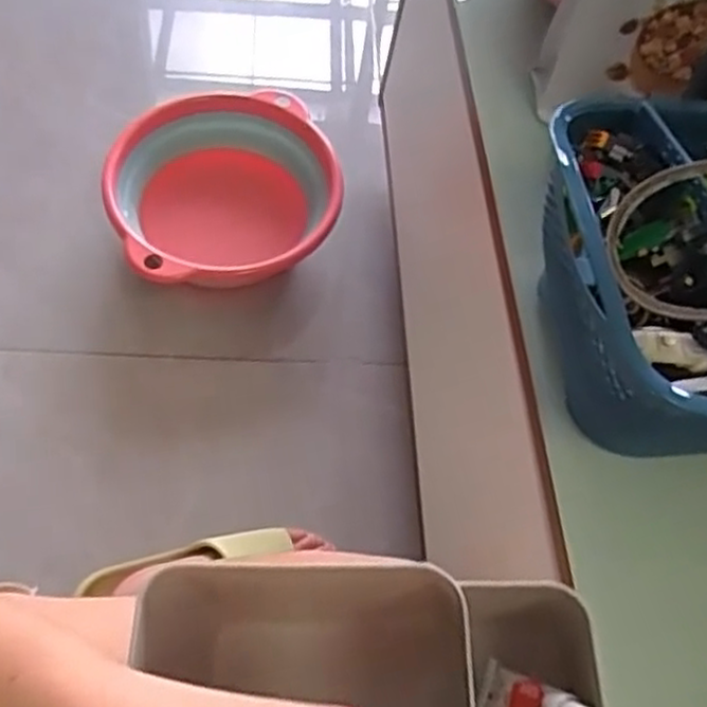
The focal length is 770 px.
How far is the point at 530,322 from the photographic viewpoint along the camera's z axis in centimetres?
45.4

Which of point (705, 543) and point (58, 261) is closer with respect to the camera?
point (705, 543)

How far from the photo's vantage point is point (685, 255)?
0.39 metres

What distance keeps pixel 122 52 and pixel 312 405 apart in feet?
1.93

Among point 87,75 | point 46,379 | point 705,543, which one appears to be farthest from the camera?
point 87,75

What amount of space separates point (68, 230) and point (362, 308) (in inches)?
14.63

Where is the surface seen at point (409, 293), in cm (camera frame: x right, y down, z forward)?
(6.2, -7.5, 90.4)

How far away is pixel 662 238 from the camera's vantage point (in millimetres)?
391

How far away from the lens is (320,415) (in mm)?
871

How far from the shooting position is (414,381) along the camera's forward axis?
0.88 meters

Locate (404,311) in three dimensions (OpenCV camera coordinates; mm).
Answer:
(57, -55, 903)

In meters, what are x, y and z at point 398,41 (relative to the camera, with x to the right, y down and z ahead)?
(0.052, -0.359, 0.840)

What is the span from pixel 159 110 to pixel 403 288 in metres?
0.36

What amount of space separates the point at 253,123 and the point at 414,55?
0.22 meters

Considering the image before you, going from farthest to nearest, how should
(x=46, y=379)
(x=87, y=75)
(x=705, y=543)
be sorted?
(x=87, y=75) → (x=46, y=379) → (x=705, y=543)

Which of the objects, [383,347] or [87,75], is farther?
[87,75]

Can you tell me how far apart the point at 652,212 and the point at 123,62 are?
859 mm

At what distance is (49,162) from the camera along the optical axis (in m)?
0.94

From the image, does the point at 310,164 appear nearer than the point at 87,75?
Yes

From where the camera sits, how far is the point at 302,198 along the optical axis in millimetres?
943

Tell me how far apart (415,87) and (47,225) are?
480mm

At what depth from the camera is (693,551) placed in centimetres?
41.5

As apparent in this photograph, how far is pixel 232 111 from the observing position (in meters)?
0.92
